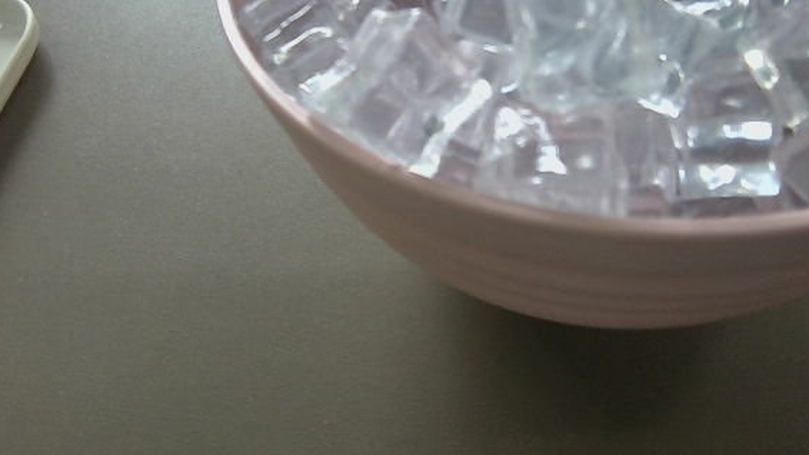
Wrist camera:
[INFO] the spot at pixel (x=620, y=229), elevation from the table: 109 mm
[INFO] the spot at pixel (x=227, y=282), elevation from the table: 0 mm
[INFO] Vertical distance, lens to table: 200 mm
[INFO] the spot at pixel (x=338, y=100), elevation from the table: 87 mm
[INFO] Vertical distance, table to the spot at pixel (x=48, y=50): 0 mm
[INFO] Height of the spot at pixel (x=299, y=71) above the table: 85 mm
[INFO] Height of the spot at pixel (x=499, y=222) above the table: 106 mm
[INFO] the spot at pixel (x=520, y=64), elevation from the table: 80 mm
